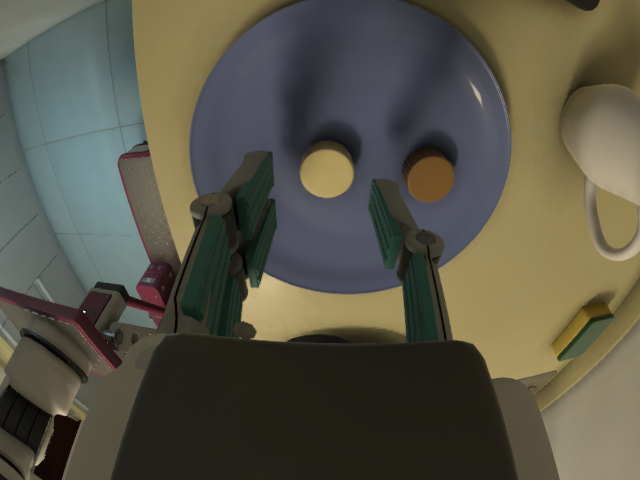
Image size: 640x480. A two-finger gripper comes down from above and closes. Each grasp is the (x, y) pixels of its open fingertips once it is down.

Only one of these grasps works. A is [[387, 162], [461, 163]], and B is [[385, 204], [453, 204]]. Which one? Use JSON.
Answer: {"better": "A", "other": "slips"}

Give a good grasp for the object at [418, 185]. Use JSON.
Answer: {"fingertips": [[391, 195], [458, 147]]}

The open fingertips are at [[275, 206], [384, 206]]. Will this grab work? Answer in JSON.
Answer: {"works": false, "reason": "misses"}

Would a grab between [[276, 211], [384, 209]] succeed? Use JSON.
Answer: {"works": false, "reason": "misses"}

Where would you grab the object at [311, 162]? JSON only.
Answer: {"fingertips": [[283, 165], [371, 166]]}

